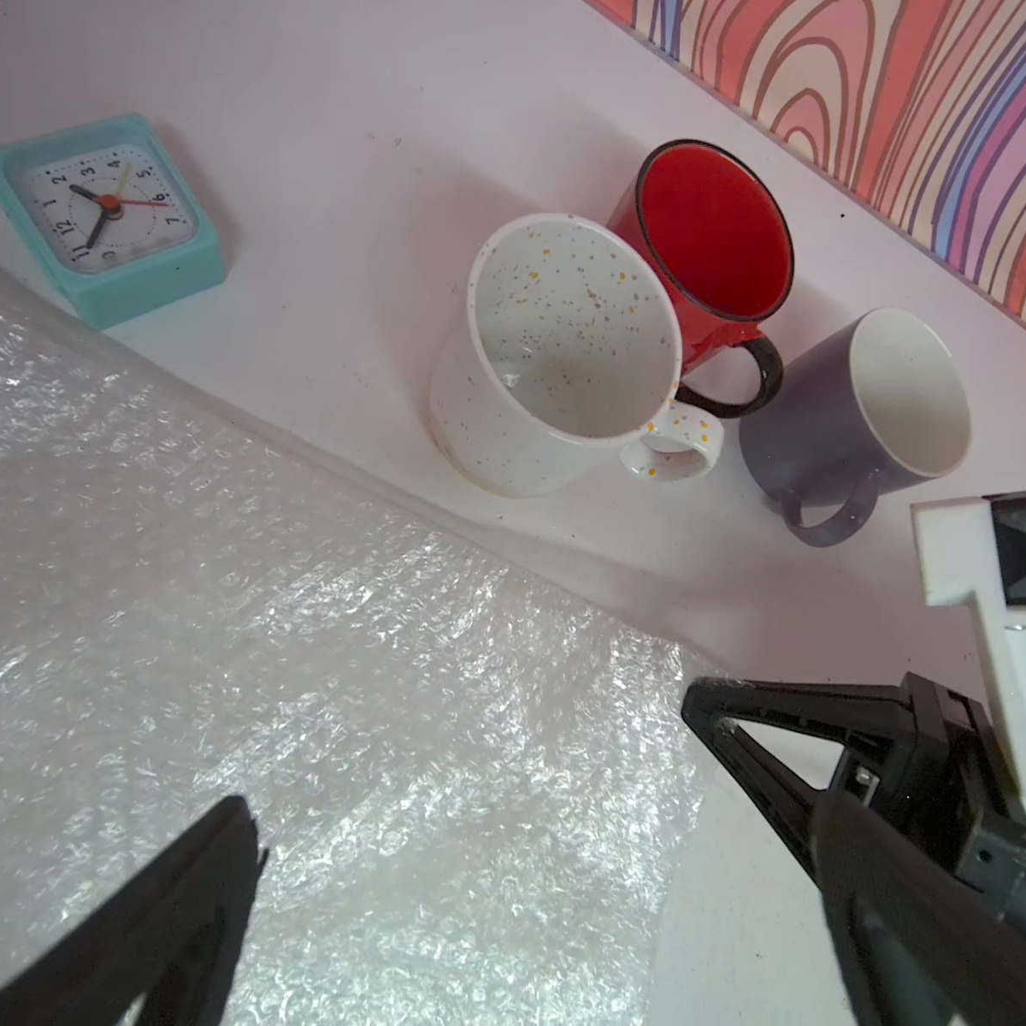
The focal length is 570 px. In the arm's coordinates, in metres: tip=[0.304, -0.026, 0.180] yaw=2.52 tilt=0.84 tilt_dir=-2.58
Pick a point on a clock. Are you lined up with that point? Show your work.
Clock: at (103, 219)
Where the gripper would land if lowered straight down: (379, 746)
Offset right in the picture ≈ -0.122 m
Offset up in the picture ≈ 0.187 m
Picture right, in the arm's axes = (cos(yaw), sin(yaw)) = (cos(2.52), sin(2.52)) = (-0.813, 0.582)
Picture up, in the arm's axes = (-sin(yaw), cos(yaw)) = (-0.582, -0.813)
Move = offset right × picture right + offset up × picture up = -0.122 × (-0.813, 0.582) + 0.187 × (-0.582, -0.813) = (-0.010, -0.223) m
New position = tip + move = (0.304, -0.026) + (-0.010, -0.223) = (0.294, -0.249) m
Distance to move = √((-0.010)² + (-0.223)²) = 0.223 m
Lined up (within 0.02 m)? 0.223 ≥ 0.02, so no
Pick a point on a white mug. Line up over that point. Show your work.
White mug: at (488, 426)
Where the gripper would land if lowered straight down: (379, 746)
Offset right in the picture ≈ 0.021 m
Offset up in the picture ≈ 0.108 m
Picture right, in the arm's axes = (cos(yaw), sin(yaw)) = (cos(2.52), sin(2.52)) = (-0.813, 0.582)
Picture up, in the arm's axes = (-sin(yaw), cos(yaw)) = (-0.582, -0.813)
Move = offset right × picture right + offset up × picture up = 0.021 × (-0.813, 0.582) + 0.108 × (-0.582, -0.813) = (-0.080, -0.076) m
New position = tip + move = (0.304, -0.026) + (-0.080, -0.076) = (0.224, -0.102) m
Distance to move = √((-0.080)² + (-0.076)²) = 0.110 m
Lined up before the move (within 0.02 m)? 0.110 ≥ 0.02, so no
